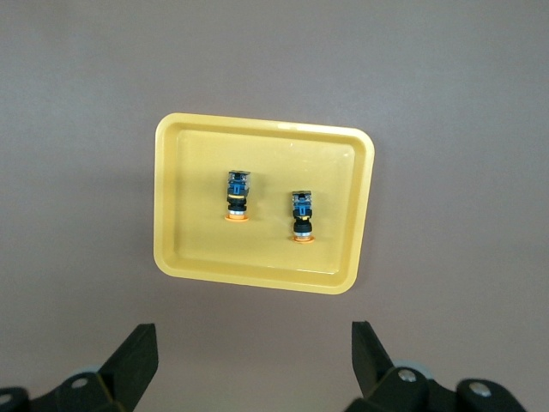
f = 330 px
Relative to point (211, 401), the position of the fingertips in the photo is higher.
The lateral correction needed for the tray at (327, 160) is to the right.
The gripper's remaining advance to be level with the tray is 37.0 cm.
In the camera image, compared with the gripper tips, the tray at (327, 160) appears higher.
